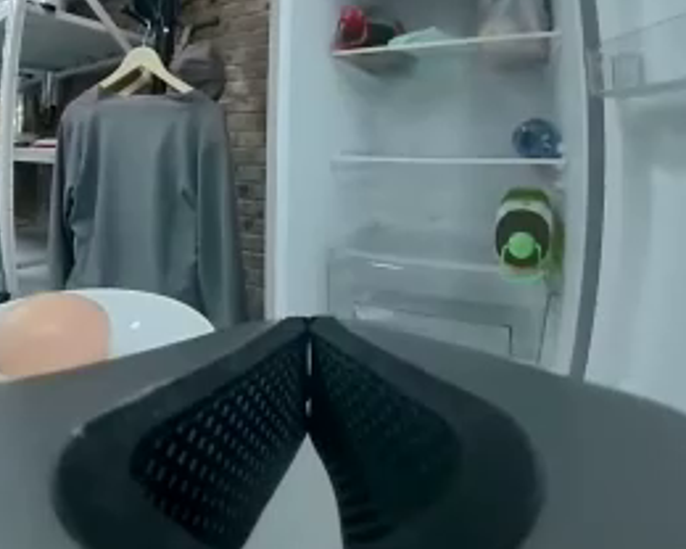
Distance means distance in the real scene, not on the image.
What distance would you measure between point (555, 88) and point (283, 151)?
0.494 meters

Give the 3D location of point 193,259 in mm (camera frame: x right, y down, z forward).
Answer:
(-318, -20, 842)

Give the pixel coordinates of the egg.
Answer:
(46,336)

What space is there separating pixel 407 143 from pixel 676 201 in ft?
2.282

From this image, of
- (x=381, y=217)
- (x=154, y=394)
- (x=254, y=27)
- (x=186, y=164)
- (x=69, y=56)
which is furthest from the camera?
(x=69, y=56)

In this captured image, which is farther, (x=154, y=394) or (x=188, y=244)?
(x=188, y=244)

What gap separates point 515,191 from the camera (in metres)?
0.767

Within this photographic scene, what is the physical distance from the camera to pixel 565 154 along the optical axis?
1.906 ft

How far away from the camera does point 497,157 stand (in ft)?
2.746

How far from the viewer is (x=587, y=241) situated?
0.384 metres

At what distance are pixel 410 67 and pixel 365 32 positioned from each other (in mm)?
305

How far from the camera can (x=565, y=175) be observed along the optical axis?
1.947 feet

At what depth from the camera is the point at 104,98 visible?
30.28 inches

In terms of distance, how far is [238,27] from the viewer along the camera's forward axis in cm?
114.2

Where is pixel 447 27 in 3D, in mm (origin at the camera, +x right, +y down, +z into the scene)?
(232, -499, 717)

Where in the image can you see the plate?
(159, 315)

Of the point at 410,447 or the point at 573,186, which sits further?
the point at 573,186

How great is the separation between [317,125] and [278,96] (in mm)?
109

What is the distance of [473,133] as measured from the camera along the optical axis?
84.1 cm
